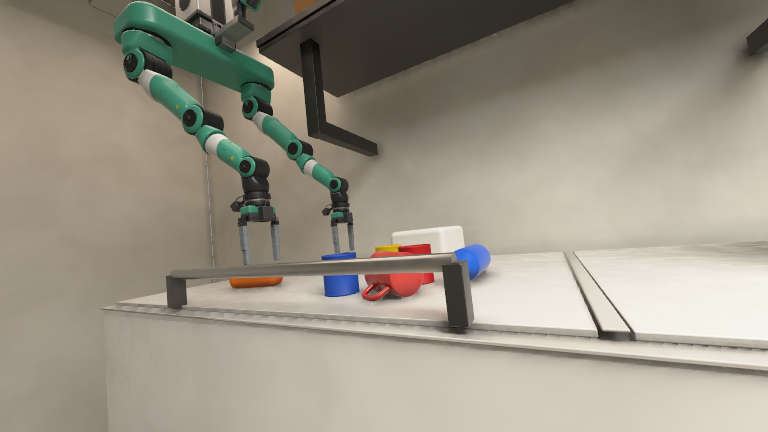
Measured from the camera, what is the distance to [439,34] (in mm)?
1189

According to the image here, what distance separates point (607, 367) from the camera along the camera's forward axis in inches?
11.24

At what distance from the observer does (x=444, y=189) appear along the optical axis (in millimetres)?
1344

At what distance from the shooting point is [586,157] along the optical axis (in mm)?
1077

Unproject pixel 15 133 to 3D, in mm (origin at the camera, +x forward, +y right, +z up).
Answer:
(1474, -1881, 421)

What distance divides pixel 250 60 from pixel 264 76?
0.243 feet

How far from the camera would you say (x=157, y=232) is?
1955mm

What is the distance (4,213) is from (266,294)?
5.551ft

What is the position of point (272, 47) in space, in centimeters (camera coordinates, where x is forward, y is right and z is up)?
(116.2, -44.9, 67.8)

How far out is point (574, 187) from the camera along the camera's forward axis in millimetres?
1095

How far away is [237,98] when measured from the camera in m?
2.113

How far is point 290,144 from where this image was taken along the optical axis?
1.147m

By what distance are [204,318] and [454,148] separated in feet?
3.702

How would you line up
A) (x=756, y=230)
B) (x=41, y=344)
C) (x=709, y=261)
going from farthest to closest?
1. (x=41, y=344)
2. (x=756, y=230)
3. (x=709, y=261)

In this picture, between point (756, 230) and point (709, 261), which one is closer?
point (709, 261)

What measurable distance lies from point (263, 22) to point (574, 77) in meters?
1.951

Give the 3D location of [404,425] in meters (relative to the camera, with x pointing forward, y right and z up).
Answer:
(0.394, 0.028, -0.286)

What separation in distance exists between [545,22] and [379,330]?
134.9 cm

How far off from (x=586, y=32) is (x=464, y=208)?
793mm

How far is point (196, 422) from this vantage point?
2.117 feet

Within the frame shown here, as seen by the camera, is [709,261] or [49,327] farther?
[49,327]

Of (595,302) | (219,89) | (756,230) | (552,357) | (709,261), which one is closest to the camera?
(552,357)

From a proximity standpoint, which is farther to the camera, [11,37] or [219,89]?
[219,89]
